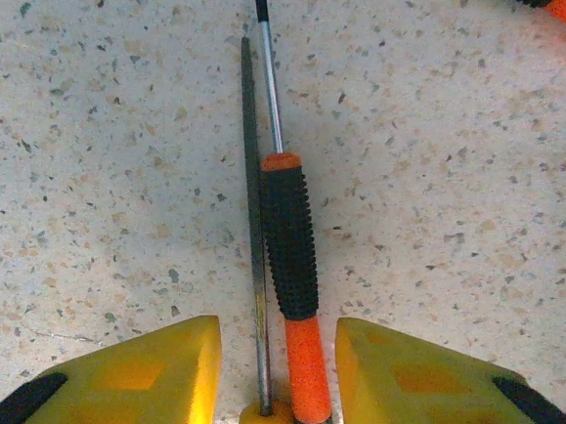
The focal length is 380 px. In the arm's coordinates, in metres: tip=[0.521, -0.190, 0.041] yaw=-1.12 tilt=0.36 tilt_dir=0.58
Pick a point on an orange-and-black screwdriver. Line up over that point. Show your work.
Orange-and-black screwdriver: at (289, 248)
Where the gripper would land: (279, 311)
Gap right in the picture ≈ 0.002 m
Gap up in the picture ≈ 0.019 m
Picture right, in the arm's axes = (cos(yaw), sin(yaw)) = (cos(-1.12), sin(-1.12)) = (0.436, -0.900)
Picture up, in the arm's axes = (-sin(yaw), cos(yaw)) = (0.900, 0.436)
Move = gap right * picture right + gap up * picture up = 0.002 * (0.436, -0.900) + 0.019 * (0.900, 0.436) = (0.018, 0.006) m
Goal = tip + move = (0.521, -0.190) + (0.018, 0.006) = (0.539, -0.184) m
Length of the move = sqrt(0.018^2 + 0.006^2) = 0.019 m
Lined up to begin with (within 0.02 m)? 0.019 < 0.02, so yes
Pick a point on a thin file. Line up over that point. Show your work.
Thin file: at (249, 159)
Where the gripper would land: (279, 311)
Gap right in the picture ≈ -0.009 m
Gap up in the picture ≈ 0.043 m
Picture right, in the arm's axes = (cos(yaw), sin(yaw)) = (cos(-1.12), sin(-1.12)) = (0.436, -0.900)
Picture up, in the arm's axes = (-sin(yaw), cos(yaw)) = (0.900, 0.436)
Move = gap right * picture right + gap up * picture up = -0.009 * (0.436, -0.900) + 0.043 * (0.900, 0.436) = (0.035, 0.027) m
Goal = tip + move = (0.521, -0.190) + (0.035, 0.027) = (0.556, -0.163) m
Length of the move = sqrt(0.035^2 + 0.027^2) = 0.044 m
Lined up to begin with (within 0.02 m)? 0.044 >= 0.02, so no
